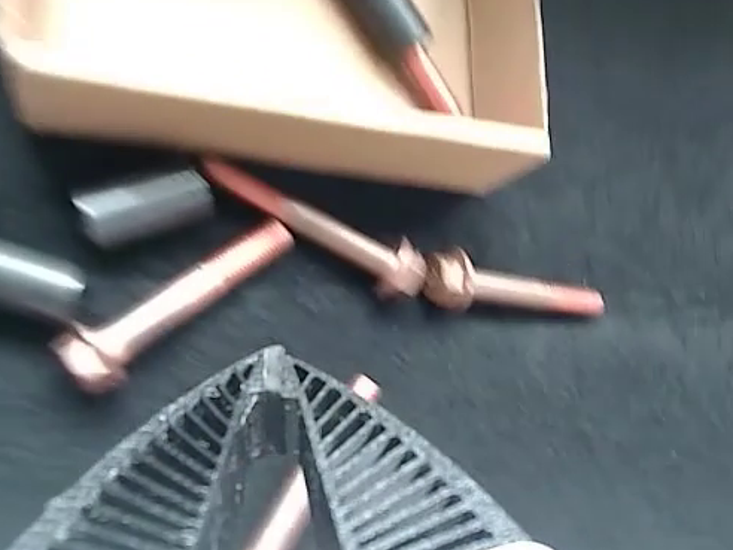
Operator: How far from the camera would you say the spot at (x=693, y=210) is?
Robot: 28.5 cm
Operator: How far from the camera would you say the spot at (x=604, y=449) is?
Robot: 23.8 cm
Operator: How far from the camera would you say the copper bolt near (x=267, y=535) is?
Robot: 17.6 cm
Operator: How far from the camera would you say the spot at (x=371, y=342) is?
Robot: 21.3 cm
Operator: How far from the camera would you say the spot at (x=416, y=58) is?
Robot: 23.3 cm
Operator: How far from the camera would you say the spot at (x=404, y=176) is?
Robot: 22.1 cm
